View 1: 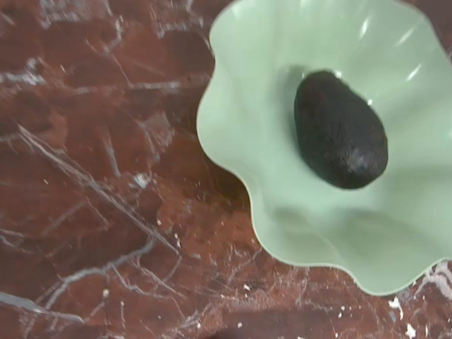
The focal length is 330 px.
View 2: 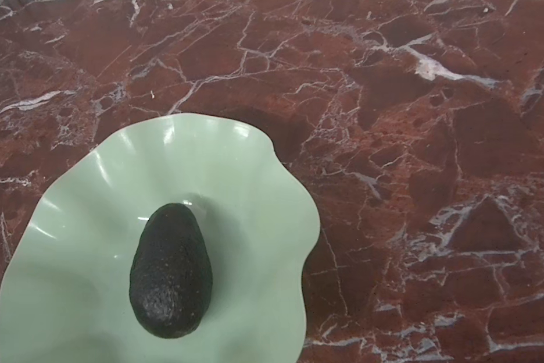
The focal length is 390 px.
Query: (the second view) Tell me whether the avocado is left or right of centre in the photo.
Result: left
